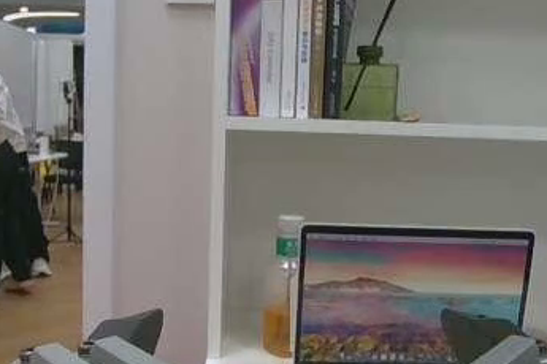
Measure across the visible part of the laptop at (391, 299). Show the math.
Real size: about 29.8 cm
Edge pixels: (296, 297), (524, 304)
Size in pixels = sqrt((524 - 296)^2 + (304 - 297)^2) = 228 px
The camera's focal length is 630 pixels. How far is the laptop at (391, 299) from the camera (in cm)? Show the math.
Distance = focal length * real size / size in pixels = 630 * 29.8 / 228 = 82.3 cm
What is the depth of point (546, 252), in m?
1.12
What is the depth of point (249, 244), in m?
1.11
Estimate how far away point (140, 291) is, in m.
1.13
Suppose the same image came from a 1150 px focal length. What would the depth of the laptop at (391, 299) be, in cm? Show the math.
Distance = focal length * real size / size in pixels = 1150 * 29.8 / 228 = 150.3 cm
